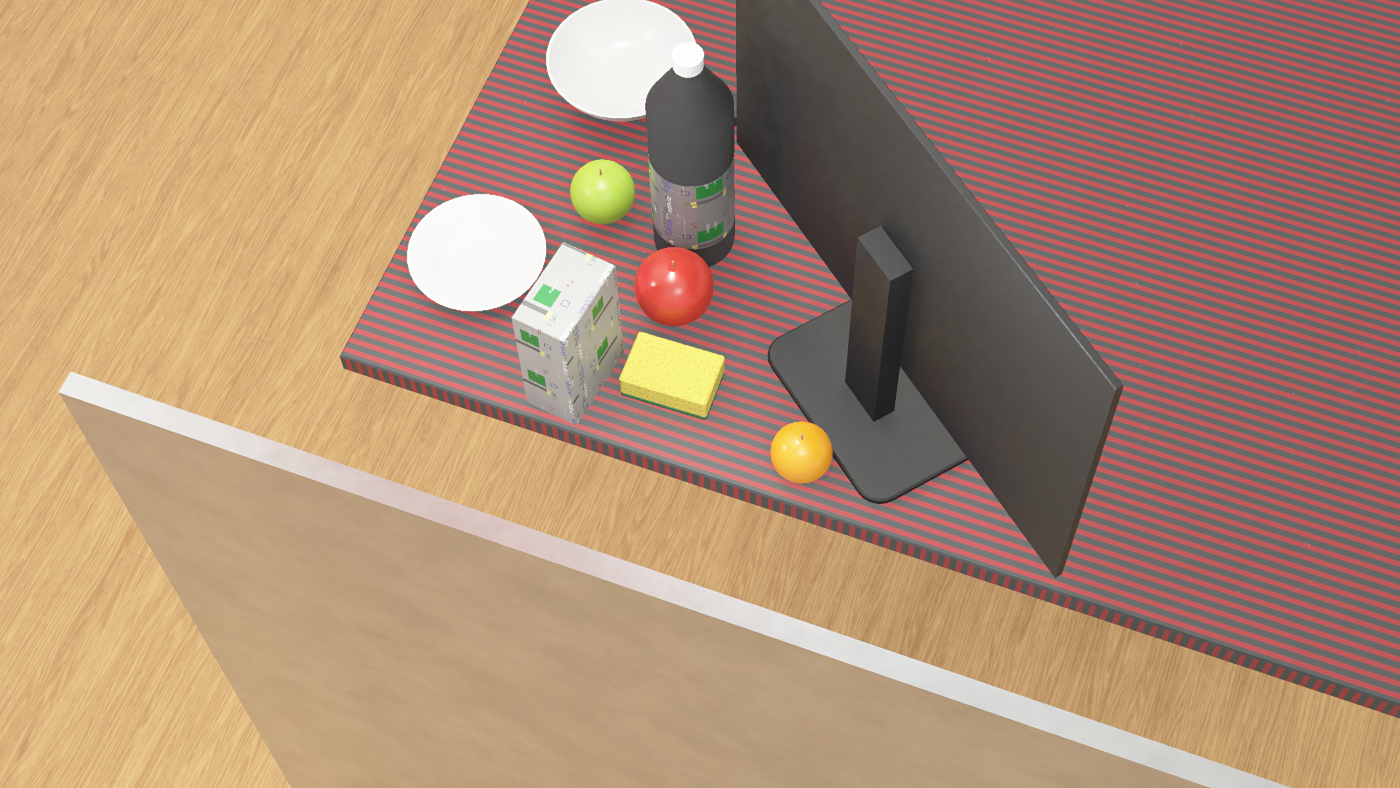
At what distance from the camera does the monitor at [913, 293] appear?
Approximately 6.3 ft.
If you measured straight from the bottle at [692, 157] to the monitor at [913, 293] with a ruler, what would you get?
Approximately 0.9 ft.
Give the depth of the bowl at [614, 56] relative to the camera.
Approximately 7.8 ft.
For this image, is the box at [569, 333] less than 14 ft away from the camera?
Yes.
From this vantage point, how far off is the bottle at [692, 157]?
Approximately 6.7 ft.
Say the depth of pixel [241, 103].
Approximately 11.3 ft.
